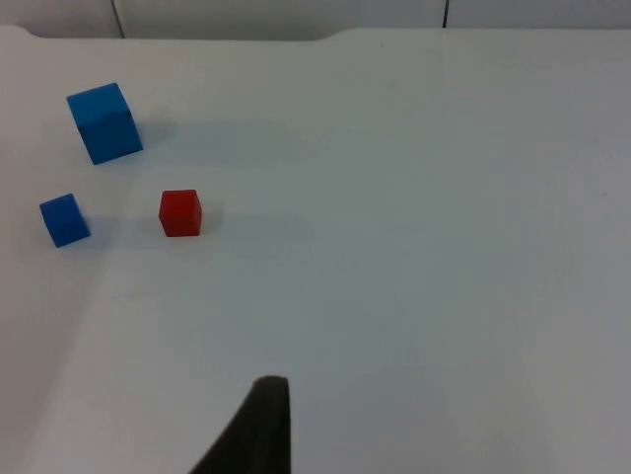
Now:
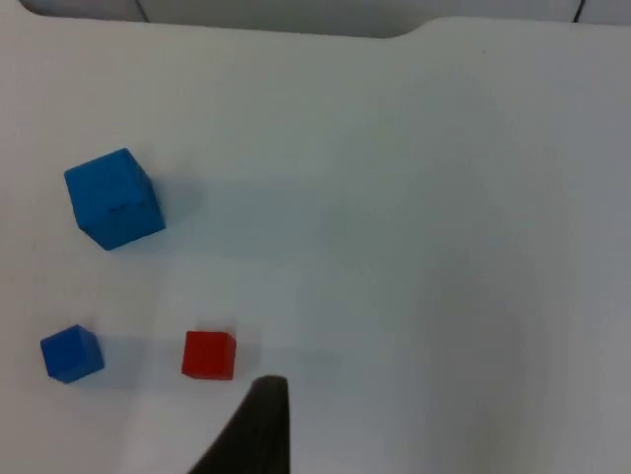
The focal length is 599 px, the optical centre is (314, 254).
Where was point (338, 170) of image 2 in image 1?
[280, 112]
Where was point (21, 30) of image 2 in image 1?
[27, 46]
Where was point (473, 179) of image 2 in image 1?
[382, 111]
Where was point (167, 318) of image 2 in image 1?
[144, 203]
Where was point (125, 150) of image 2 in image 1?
[115, 84]
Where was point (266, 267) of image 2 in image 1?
[225, 168]
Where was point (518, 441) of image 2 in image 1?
[428, 253]
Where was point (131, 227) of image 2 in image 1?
[116, 140]
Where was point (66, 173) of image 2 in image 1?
[68, 98]
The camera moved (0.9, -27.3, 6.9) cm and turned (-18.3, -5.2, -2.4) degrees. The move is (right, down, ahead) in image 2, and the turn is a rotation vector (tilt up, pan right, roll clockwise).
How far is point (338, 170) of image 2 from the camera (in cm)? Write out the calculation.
In image 1: (280, 112)
Lens distortion: small
Corrected for the turn = (280, 112) rotated by (18.3, 5.2, 2.4) degrees = (345, -115)
Disparity in y = -115 - 170 = -285 px
Pixels from centre = -115 - 254 = -369 px
Depth = (focal length × move down - pixels from centre × move ahead) / disparity = (599 × (-27.3) - (-369) × 6.9) / (-285) = (-16352.7 - (-2546.1)) / (-285) = -13806.6 / (-285) = 48.4 cm
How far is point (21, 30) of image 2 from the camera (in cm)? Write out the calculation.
In image 1: (27, 46)
Lens distortion: small
Corrected for the turn = (27, 46) rotated by (18.3, 5.2, 2.4) degrees = (60, -203)
Disparity in y = -203 - 30 = -233 px
Pixels from centre = -203 - 254 = -457 px
Depth = (focal length × move down - pixels from centre × move ahead) / disparity = (599 × (-27.3) - (-457) × 6.9) / (-233) = (-16352.7 - (-3153.3)) / (-233) = -13199.4 / (-233) = 56.6 cm
